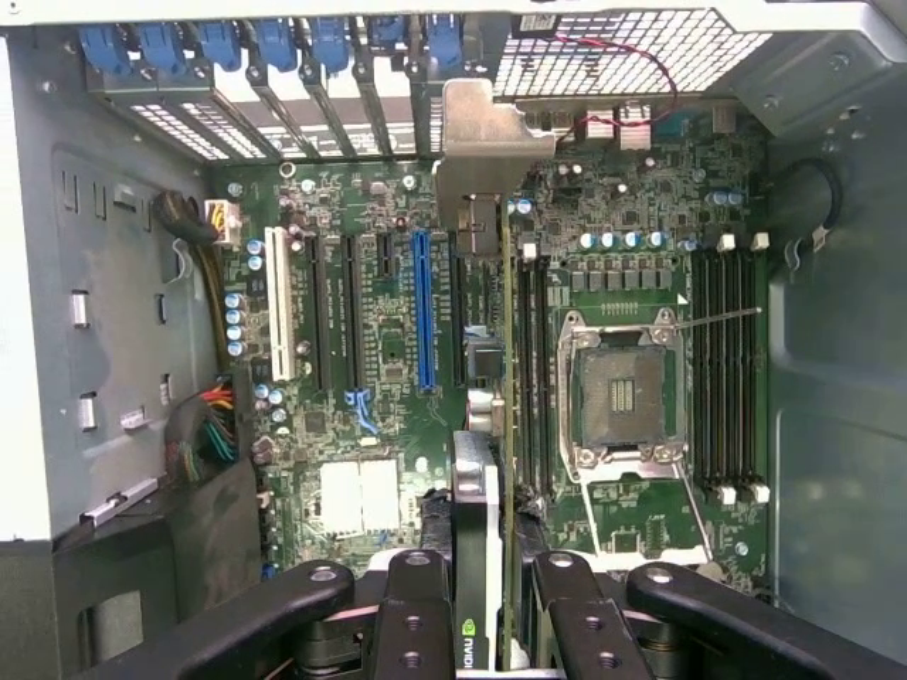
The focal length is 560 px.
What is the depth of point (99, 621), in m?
0.20
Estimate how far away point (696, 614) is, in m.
0.09
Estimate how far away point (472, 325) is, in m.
0.33
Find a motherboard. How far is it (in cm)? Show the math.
Position in the image: (366, 333)
Edge pixels: (236, 358), (762, 352)
Size in the image = sqrt((762 - 236)^2 + (358 - 352)^2) = 526 px
Physical size ≈ 31.1 cm
Depth = focal length * physical size / size in the image = 560 * 31.1 / 526 = 33.1 cm
